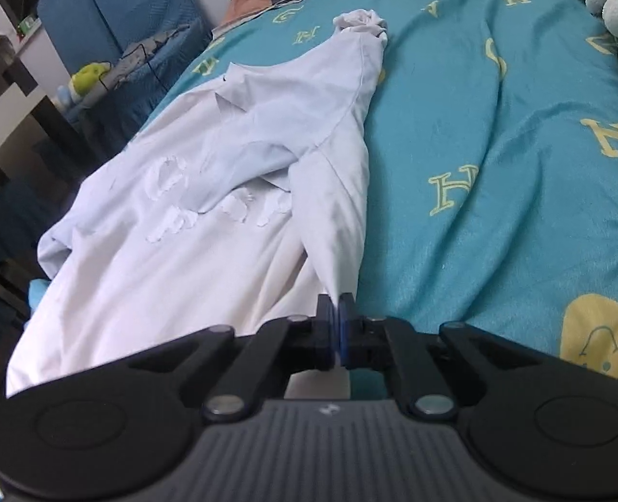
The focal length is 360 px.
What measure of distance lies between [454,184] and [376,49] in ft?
0.621

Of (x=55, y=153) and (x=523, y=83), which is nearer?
(x=523, y=83)

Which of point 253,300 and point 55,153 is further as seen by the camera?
point 55,153

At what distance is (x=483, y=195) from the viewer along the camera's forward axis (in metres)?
0.221

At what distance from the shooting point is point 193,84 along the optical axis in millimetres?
557

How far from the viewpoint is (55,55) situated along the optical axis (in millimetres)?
1144

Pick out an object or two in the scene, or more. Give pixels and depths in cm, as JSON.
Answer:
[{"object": "white shirt", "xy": [209, 255], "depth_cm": 25.1}, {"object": "teal bedsheet", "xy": [493, 159], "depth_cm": 23.7}]

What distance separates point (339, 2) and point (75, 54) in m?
1.225

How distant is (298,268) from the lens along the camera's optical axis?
0.226 m

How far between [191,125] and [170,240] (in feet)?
0.580

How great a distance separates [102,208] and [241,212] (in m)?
0.221

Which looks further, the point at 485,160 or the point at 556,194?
the point at 485,160

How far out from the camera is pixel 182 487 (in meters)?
0.041

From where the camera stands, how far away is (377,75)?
0.319 metres

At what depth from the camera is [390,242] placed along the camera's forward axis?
0.734 ft

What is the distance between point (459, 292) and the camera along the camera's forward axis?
0.589ft

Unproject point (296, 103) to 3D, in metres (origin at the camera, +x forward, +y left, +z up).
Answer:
(0.316, 0.013, 0.139)

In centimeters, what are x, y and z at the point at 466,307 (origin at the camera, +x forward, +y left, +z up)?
(17.3, -8.2, -3.1)
